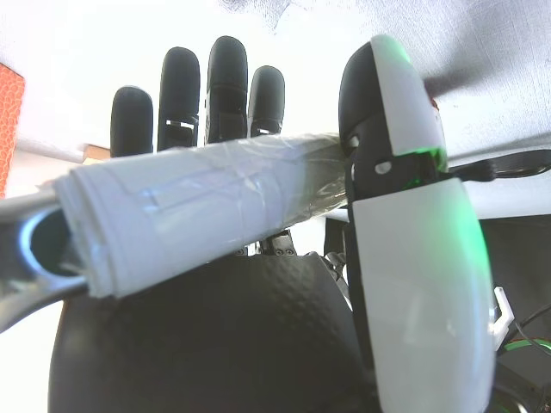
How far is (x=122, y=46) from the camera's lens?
0.143m

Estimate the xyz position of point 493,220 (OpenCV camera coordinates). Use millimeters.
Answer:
(467, -2, 571)

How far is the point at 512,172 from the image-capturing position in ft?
0.756

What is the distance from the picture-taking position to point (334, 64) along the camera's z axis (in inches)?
6.08

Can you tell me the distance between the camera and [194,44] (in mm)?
141

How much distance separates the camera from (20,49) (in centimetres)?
14.2

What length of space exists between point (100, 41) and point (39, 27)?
28 mm

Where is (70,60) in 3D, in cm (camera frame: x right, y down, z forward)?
(-12.1, -9.5, 15.2)

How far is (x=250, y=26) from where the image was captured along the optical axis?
129 mm

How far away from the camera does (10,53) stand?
14.5 cm

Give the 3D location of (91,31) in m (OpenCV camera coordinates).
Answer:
(-0.094, -0.097, 0.132)

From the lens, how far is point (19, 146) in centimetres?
27.8

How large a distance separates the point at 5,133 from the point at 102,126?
8.2 centimetres

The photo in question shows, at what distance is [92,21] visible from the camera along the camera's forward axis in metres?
0.126
